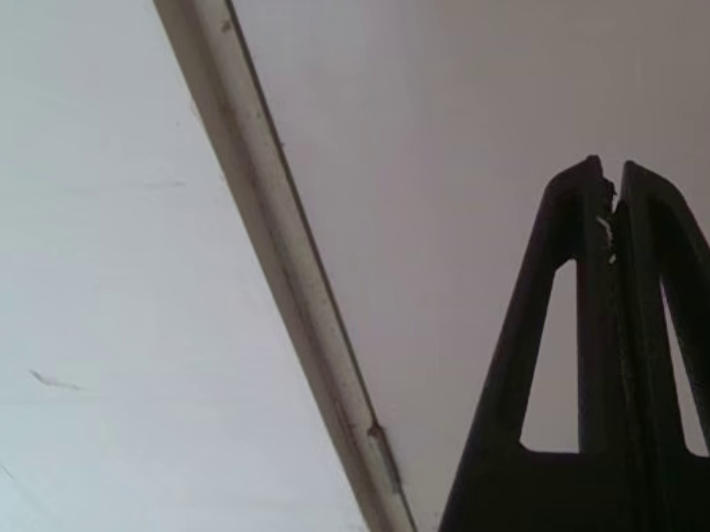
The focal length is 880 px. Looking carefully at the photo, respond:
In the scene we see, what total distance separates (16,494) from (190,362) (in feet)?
0.98

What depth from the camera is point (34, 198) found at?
0.66 m

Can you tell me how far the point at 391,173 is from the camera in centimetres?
63.1

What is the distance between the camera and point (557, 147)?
1.937 ft

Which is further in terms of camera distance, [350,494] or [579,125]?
[350,494]

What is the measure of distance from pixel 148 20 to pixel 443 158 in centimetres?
20.6

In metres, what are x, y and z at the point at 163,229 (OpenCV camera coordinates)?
(-0.131, -0.027, 0.663)

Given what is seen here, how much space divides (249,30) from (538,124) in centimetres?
19.6

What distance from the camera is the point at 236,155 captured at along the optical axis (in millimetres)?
630

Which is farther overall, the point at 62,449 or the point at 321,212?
the point at 62,449

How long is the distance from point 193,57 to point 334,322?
260mm

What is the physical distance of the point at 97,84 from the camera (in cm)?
58.7

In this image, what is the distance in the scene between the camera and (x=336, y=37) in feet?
1.85

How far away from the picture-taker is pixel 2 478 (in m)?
0.93

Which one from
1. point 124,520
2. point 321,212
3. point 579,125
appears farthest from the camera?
point 124,520

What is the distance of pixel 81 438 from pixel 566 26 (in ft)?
1.90

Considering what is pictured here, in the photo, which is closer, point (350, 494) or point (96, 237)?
point (96, 237)

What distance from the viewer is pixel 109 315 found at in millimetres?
736

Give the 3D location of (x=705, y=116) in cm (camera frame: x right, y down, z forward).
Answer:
(23.4, -10.0, 55.3)

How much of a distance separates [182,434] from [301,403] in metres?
0.12

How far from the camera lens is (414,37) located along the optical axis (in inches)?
21.82

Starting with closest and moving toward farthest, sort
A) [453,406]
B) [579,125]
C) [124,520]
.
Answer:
[579,125] < [453,406] < [124,520]

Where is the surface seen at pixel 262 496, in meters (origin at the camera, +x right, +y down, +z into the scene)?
(-0.084, 0.220, 0.887)
